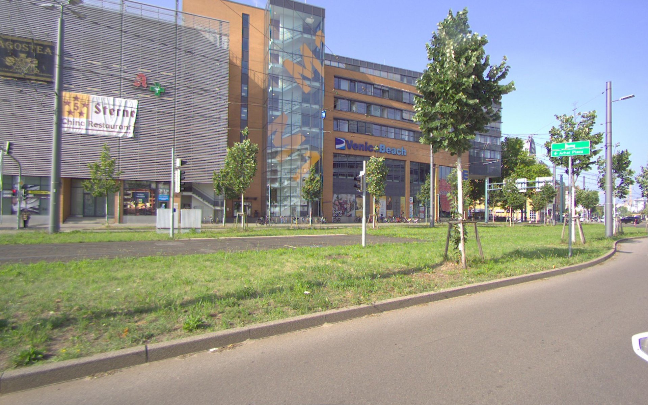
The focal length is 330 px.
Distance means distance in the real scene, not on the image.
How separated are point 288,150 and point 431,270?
129ft

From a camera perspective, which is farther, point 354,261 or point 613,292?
point 354,261

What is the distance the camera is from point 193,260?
9191 mm

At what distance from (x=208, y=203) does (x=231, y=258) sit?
1281 inches

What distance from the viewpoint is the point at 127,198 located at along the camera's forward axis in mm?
36450

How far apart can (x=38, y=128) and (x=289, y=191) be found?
27.3 meters

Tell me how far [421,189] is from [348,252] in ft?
133

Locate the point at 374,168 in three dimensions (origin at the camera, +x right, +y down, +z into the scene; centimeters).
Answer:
(404, -288, 2774)

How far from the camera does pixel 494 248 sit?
12260 millimetres

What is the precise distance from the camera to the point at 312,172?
1514 inches

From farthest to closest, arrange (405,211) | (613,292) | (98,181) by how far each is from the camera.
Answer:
(405,211), (98,181), (613,292)

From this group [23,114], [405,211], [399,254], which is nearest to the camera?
[399,254]

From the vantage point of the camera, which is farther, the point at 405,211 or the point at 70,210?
the point at 405,211

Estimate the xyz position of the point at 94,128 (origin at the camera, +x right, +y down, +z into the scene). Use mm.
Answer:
(-24364, -7676, 34873)

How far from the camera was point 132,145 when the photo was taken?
36.2m

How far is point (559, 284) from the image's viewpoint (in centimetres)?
670

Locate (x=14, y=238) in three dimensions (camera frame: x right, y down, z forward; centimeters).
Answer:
(-1382, 143, 1473)

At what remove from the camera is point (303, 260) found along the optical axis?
9.23 metres

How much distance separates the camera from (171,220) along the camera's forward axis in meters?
19.5

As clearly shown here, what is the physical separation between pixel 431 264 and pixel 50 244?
14.4 meters

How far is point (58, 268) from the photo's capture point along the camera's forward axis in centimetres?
762

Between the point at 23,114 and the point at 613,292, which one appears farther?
the point at 23,114

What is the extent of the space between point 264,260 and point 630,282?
28.2ft
